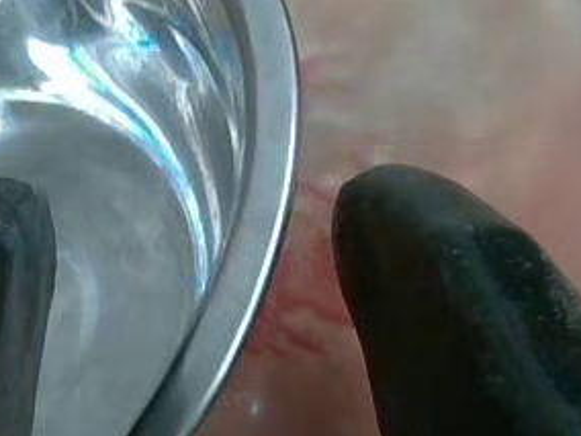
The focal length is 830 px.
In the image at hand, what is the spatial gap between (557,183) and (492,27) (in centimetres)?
3.7

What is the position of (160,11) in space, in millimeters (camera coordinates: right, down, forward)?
(-22, -35, 141)

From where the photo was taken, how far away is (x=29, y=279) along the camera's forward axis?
0.283 feet

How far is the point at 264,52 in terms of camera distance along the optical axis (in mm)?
101

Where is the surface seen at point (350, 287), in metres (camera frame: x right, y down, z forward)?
(0.007, 0.009, 0.106)

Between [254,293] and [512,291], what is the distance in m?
0.024

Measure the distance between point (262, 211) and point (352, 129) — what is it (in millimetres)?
72

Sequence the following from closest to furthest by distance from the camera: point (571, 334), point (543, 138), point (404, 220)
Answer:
point (571, 334)
point (404, 220)
point (543, 138)

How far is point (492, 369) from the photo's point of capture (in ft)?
0.219

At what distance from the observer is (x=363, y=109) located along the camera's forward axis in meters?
0.159

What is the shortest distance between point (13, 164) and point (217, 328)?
0.098 metres

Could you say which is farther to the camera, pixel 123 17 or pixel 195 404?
pixel 123 17

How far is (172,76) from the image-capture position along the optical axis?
0.475 feet

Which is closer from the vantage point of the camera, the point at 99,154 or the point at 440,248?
the point at 440,248

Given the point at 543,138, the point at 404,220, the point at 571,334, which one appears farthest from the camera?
the point at 543,138

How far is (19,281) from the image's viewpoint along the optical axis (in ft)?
0.263

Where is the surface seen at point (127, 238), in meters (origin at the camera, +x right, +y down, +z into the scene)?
(-0.030, 0.004, 0.151)

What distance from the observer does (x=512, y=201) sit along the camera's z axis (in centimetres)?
13.9

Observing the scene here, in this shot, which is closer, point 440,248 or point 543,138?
point 440,248

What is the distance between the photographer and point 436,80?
0.517ft

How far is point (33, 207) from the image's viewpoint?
3.82 inches
